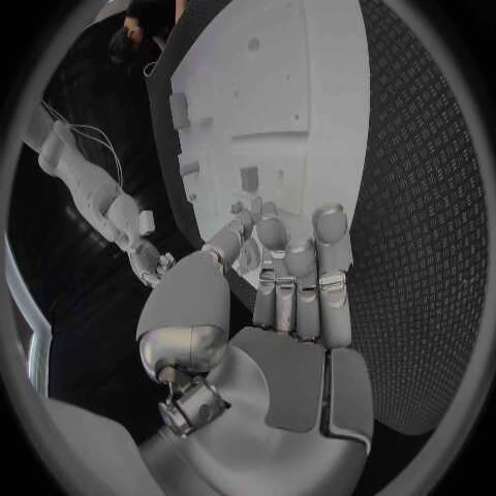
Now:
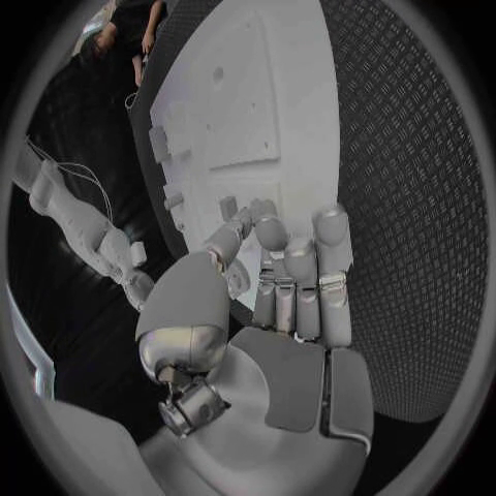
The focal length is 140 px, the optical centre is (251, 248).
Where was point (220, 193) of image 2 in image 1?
[241, 163]
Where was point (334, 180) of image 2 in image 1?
[360, 162]
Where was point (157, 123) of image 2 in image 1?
[178, 90]
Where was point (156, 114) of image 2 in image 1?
[177, 81]
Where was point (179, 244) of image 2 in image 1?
[188, 215]
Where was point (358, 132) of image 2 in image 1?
[385, 122]
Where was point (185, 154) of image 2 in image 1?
[206, 121]
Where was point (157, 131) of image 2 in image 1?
[177, 98]
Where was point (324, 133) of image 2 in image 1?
[355, 117]
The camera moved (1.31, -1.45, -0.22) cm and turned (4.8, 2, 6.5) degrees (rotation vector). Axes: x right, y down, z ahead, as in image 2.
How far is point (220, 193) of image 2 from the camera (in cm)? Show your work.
Same point in image 1: (241, 163)
Lens distortion: too large to triangulate
Depth ≈ 17.9 cm
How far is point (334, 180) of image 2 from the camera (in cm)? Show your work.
Same point in image 1: (360, 162)
Lens distortion: too large to triangulate
Depth ≈ 9.5 cm
